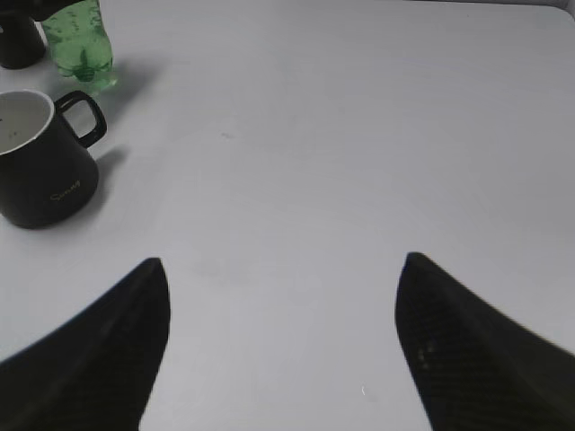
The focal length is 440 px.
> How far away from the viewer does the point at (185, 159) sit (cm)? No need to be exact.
44
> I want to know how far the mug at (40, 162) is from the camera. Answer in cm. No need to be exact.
34
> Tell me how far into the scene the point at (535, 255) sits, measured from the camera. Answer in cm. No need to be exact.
36
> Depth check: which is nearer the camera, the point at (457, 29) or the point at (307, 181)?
point at (307, 181)
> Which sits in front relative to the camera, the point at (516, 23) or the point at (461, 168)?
point at (461, 168)
